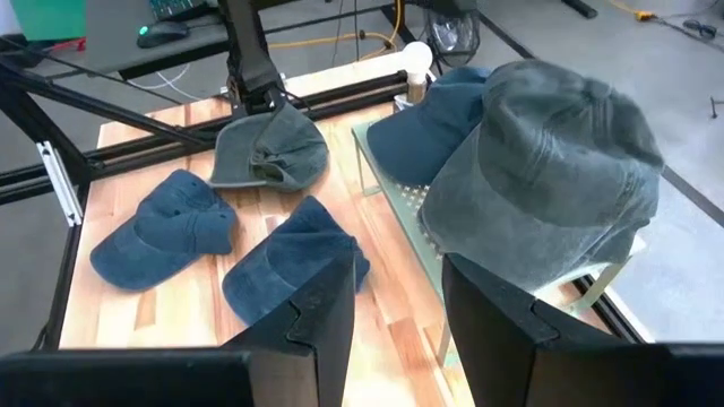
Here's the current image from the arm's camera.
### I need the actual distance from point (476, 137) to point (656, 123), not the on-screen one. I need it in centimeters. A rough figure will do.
approx. 215 centimetres

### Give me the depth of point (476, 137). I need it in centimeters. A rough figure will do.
approx. 40 centimetres

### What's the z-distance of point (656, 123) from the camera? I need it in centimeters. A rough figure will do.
approx. 196 centimetres

